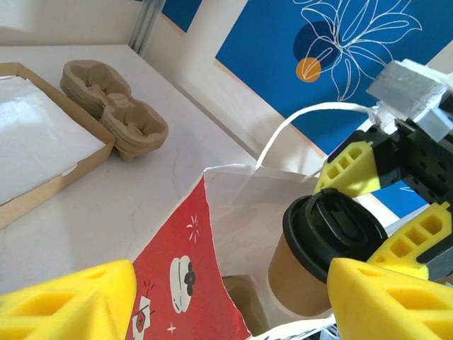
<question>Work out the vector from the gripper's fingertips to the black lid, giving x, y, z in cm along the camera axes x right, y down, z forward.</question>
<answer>[7.5, 0.8, 11.7]</answer>
